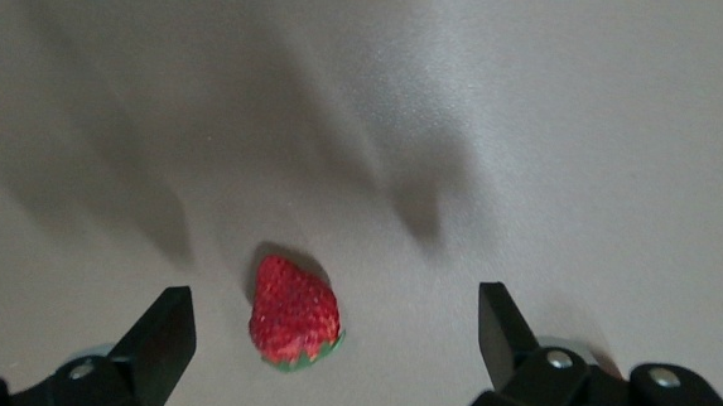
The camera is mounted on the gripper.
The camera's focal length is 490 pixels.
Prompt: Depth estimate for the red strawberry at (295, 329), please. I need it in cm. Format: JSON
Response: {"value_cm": 15.7}

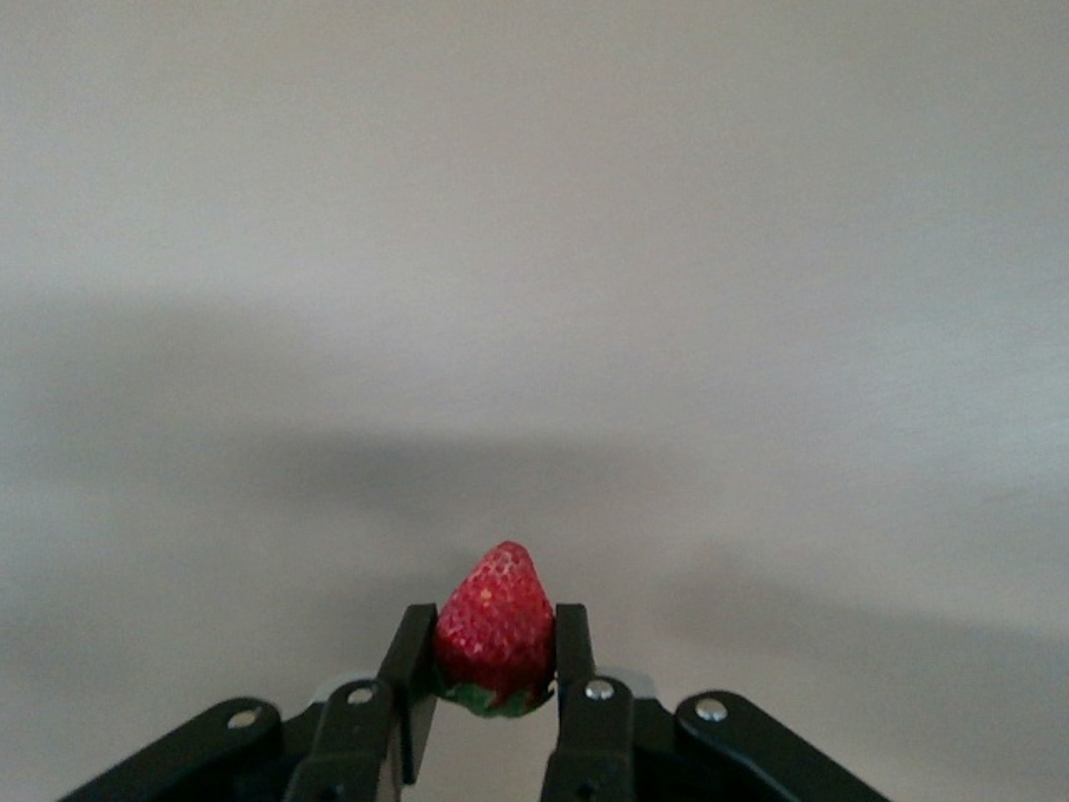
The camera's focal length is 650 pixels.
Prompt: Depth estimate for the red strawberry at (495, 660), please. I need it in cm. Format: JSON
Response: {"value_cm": 14.1}

